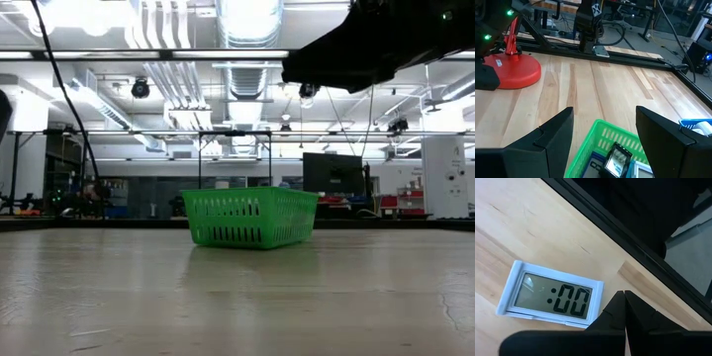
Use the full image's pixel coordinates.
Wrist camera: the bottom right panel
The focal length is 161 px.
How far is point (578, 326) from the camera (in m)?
0.104
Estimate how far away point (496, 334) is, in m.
0.100
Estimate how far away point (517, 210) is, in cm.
12.2
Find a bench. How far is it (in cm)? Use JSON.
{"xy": [491, 232], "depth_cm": 11.3}
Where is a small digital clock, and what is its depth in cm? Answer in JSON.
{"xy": [548, 295], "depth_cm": 10.3}
